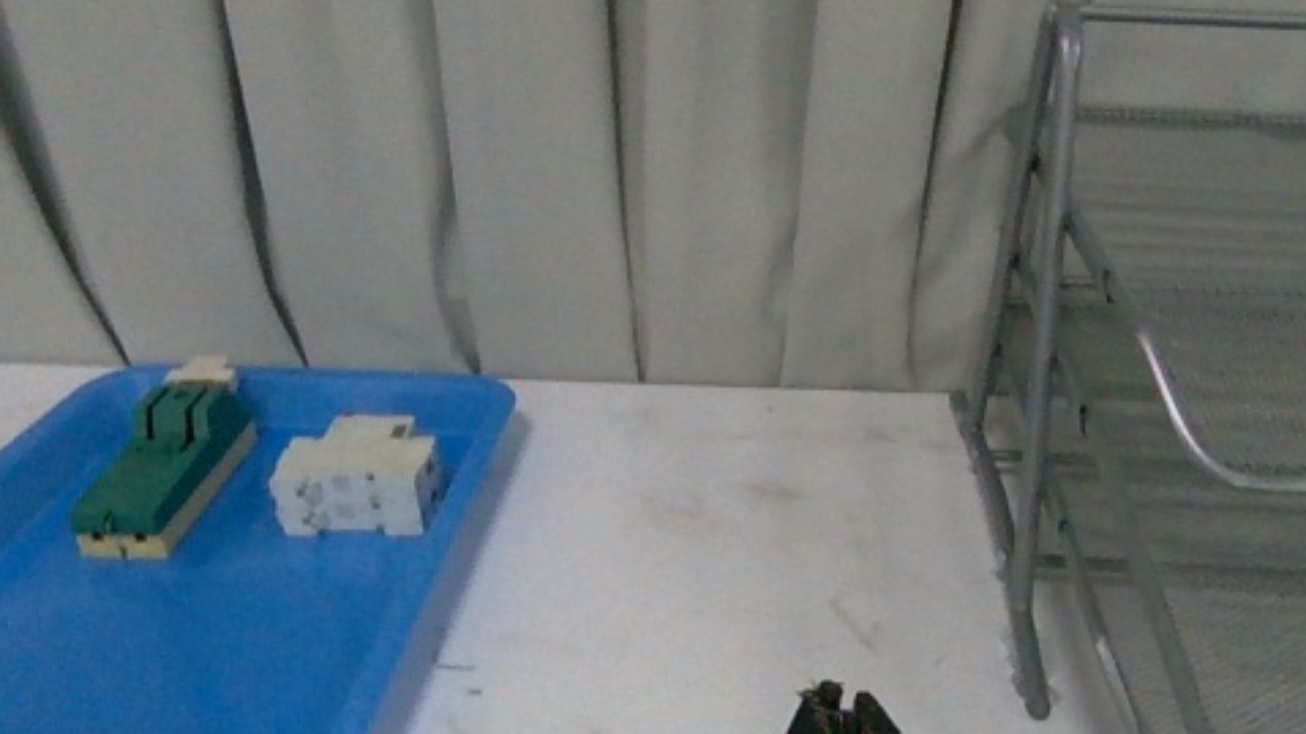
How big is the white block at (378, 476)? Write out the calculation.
True span ≈ 8.3 cm
Edges: (274, 476), (440, 476)
Apparent span = 440 − 274 = 166 px
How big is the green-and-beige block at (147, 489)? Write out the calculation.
True span ≈ 12.3 cm
Edges: (98, 554), (233, 379)
Apparent span = √((233 − 98)² + (554 − 379)²) = 221 px
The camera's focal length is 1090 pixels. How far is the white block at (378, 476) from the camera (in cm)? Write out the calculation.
Distance = focal length × true span ÷ apparent span = 1090 × 8.3 ÷ 166 = 54.5 cm
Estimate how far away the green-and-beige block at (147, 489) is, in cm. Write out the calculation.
Distance = focal length × true span ÷ apparent span = 1090 × 12.3 ÷ 221 = 60.7 cm
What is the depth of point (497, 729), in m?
0.456
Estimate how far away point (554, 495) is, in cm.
60.7
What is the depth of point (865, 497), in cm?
60.6
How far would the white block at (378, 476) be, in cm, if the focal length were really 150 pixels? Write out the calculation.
Distance = focal length × true span ÷ apparent span = 150 × 8.3 ÷ 166 = 7.5 cm
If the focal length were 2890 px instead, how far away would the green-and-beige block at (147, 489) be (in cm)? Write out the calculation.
Distance = focal length × true span ÷ apparent span = 2890 × 12.3 ÷ 221 = 160.8 cm
